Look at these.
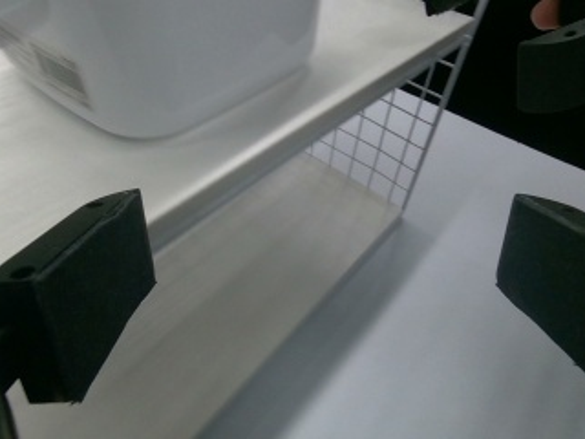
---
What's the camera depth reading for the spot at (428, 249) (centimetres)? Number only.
38.6
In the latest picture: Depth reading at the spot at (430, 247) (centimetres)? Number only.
38.7
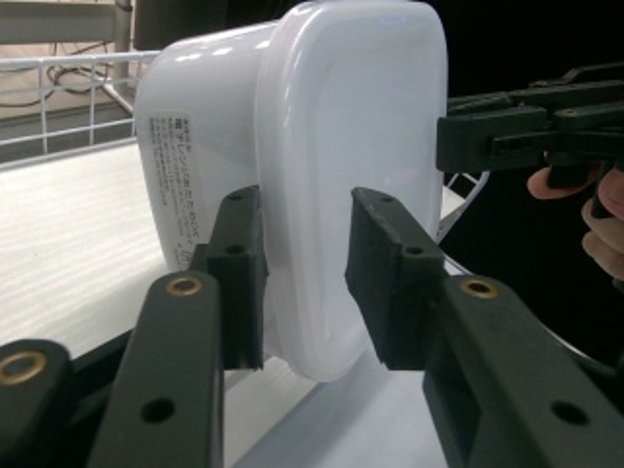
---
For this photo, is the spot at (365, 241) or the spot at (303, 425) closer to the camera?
spot at (365, 241)
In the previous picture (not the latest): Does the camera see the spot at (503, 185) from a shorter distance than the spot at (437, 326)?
no
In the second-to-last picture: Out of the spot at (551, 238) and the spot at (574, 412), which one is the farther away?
spot at (574, 412)
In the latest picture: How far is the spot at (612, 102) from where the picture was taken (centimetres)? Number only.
18.7
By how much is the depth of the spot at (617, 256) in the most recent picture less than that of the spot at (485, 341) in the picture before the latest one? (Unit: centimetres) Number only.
11.7
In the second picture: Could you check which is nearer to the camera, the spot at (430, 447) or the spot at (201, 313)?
spot at (201, 313)
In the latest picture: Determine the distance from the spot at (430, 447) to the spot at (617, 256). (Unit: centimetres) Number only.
26.9
